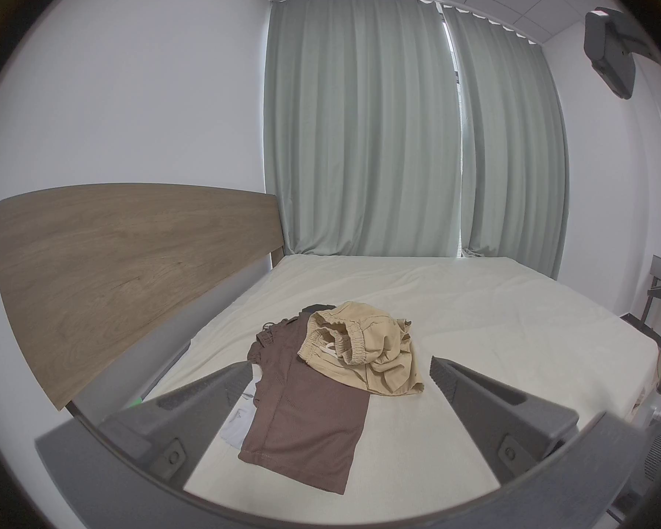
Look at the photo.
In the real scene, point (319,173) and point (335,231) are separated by 45.3 cm, point to point.
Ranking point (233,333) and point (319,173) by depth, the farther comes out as point (319,173).
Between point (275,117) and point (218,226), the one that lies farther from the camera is point (275,117).
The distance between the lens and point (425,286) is 85.7 cm.
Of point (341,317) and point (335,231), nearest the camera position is point (341,317).
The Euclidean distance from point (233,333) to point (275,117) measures 144.9 cm.
